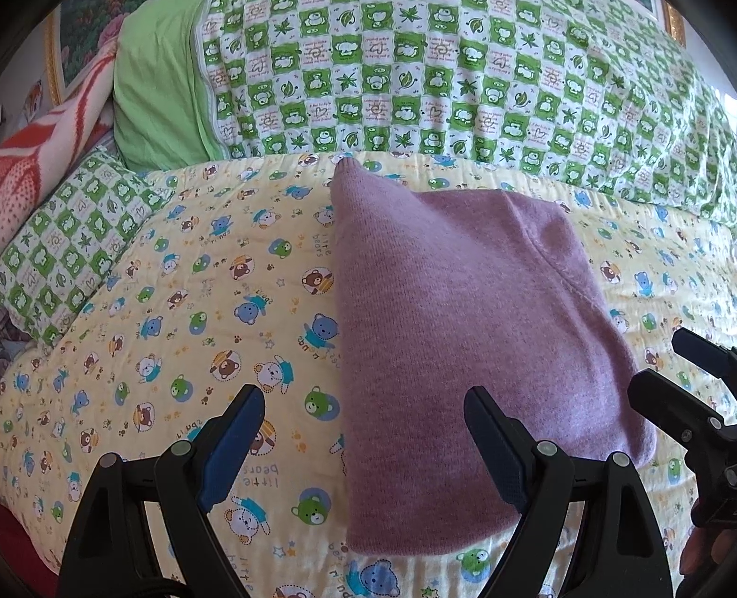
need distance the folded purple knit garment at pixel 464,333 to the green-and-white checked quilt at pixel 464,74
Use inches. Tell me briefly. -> Roughly 13in in a straight line.
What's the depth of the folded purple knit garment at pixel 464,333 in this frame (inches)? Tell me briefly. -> Looks like 6in.
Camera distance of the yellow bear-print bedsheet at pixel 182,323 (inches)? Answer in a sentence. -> It's 10in away.
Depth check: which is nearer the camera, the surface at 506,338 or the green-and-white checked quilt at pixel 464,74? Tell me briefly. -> The surface at 506,338, by the look of it.
